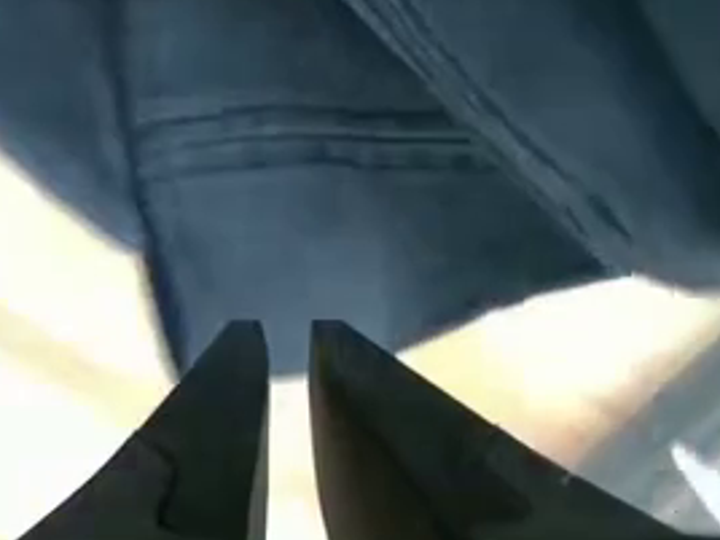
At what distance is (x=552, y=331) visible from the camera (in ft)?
1.003

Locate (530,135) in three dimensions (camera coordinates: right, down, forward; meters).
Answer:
(0.046, -0.038, 0.253)

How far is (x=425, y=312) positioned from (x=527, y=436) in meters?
0.077

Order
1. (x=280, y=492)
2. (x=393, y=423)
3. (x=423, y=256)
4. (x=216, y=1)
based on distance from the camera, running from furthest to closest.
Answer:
(x=280, y=492) → (x=423, y=256) → (x=216, y=1) → (x=393, y=423)

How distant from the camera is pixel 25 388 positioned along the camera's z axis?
0.952ft

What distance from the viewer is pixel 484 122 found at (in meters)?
0.254

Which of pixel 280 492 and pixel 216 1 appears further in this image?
pixel 280 492

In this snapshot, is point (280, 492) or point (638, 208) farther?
point (280, 492)

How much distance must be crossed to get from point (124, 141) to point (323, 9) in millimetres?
68

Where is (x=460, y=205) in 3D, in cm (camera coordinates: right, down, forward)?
(2.9, -2.0, 26.9)

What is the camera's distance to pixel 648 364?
1.041 ft

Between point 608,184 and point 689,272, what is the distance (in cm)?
3.9

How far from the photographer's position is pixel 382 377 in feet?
0.300

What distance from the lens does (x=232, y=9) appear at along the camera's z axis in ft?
0.786

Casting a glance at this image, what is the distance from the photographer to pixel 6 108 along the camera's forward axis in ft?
0.778

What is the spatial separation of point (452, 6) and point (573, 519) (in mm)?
197

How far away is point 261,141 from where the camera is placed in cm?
25.4

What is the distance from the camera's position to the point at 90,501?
0.207ft

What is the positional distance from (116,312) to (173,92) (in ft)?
0.260

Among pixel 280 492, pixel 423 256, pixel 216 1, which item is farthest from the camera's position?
pixel 280 492

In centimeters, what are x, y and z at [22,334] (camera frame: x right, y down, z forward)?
(-11.2, 2.2, 28.0)
